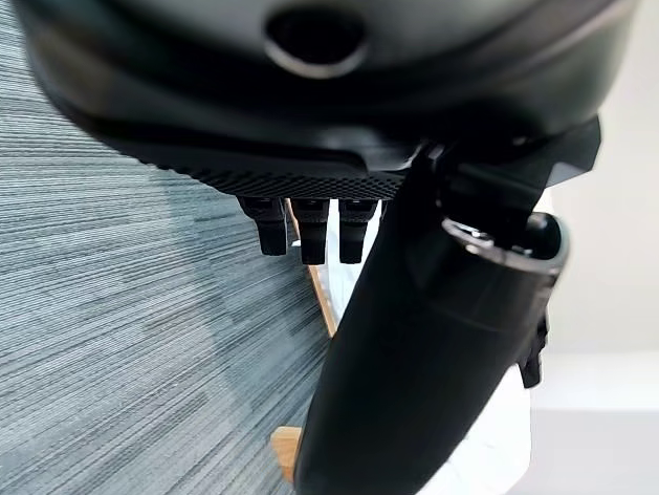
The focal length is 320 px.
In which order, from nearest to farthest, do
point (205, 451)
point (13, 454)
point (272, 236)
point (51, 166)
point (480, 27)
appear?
1. point (480, 27)
2. point (272, 236)
3. point (13, 454)
4. point (51, 166)
5. point (205, 451)

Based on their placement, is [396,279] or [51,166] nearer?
[396,279]

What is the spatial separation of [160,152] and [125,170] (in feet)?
2.504

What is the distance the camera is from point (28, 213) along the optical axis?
0.561 meters

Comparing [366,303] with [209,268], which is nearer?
[366,303]

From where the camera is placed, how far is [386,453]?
65 mm

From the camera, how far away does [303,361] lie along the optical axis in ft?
3.417

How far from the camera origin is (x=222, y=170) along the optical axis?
0.071 metres

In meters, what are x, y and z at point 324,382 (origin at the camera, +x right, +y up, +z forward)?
(-0.001, -0.031, 0.072)

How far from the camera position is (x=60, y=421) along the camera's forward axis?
1.773 feet

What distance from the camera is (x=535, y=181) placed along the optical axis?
0.183ft

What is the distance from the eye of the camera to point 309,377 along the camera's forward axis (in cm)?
105.5

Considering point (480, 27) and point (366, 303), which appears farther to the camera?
point (366, 303)

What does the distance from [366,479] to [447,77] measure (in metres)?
0.079

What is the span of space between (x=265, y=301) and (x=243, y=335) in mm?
120

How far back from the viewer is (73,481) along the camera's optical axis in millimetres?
536

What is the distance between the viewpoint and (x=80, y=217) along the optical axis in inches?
24.37

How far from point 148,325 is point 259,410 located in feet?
1.283

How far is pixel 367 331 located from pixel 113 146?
0.194 ft

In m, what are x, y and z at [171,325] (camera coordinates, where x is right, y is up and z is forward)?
(-0.351, -0.175, 0.718)

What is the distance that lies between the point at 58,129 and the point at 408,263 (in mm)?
789

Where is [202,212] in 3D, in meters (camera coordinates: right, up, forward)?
(-0.321, 0.088, 0.827)

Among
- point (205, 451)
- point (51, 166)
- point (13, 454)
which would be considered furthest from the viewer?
point (205, 451)
